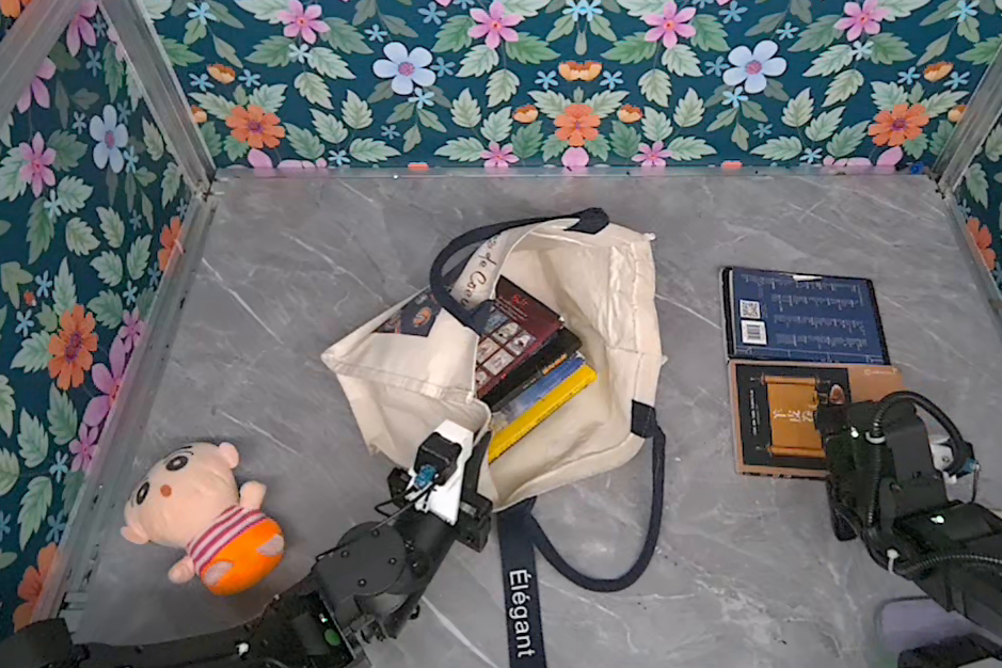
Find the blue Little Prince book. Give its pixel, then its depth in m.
(772, 315), 1.026 m
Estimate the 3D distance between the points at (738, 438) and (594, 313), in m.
0.234
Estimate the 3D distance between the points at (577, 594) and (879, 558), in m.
0.322
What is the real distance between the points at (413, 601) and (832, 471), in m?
0.436
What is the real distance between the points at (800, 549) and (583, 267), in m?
0.399
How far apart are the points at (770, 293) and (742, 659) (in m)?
0.447
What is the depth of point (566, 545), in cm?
86.8
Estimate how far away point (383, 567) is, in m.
0.606
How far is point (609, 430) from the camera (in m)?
0.904
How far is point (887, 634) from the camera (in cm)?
78.7
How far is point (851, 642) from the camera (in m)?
0.805
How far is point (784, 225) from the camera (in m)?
1.169
